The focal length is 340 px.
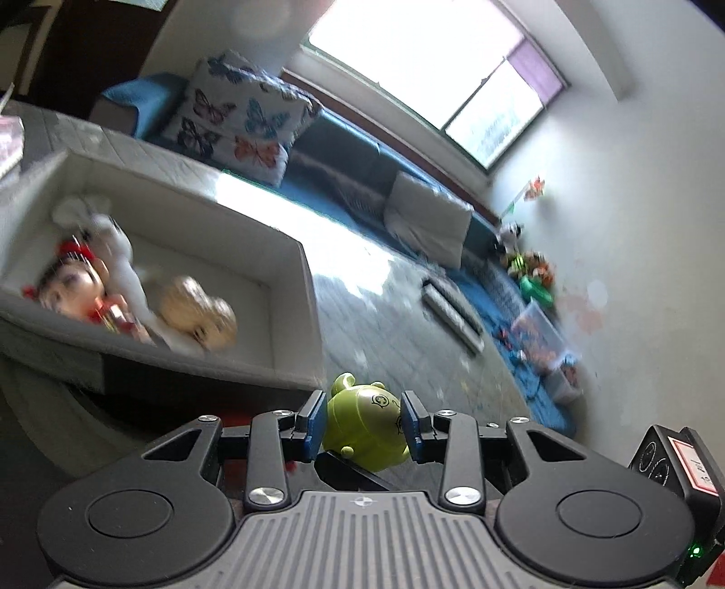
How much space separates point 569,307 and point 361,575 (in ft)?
7.724

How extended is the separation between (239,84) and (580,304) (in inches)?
91.27

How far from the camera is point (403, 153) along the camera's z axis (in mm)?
2185

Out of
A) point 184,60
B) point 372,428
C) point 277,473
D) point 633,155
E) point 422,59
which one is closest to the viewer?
point 277,473

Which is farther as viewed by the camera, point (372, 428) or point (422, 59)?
point (422, 59)

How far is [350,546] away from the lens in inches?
1.89

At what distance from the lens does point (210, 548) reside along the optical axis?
4.3 centimetres

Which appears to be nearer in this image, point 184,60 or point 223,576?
point 223,576

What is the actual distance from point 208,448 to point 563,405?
2.122 meters

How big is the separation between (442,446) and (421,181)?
213.0cm

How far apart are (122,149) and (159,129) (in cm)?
102.7

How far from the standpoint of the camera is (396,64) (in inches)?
82.87

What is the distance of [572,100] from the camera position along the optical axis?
7.128 feet

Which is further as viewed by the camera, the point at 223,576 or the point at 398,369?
the point at 398,369

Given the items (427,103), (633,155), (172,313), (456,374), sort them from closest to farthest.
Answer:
(172,313) → (456,374) → (633,155) → (427,103)

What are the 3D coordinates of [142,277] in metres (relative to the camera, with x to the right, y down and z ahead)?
(-0.186, -0.034, 0.234)

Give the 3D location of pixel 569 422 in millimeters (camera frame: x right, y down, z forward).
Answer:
(1187, 603, 1634)

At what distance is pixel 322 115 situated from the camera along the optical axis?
156.7 cm

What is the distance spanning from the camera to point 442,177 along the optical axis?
7.870 feet

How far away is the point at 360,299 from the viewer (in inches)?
19.16

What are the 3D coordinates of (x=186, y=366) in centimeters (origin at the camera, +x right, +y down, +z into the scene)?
(-9.9, 2.7, 16.8)

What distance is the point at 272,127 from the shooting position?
4.381 feet

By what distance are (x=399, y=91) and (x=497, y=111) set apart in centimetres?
95.8
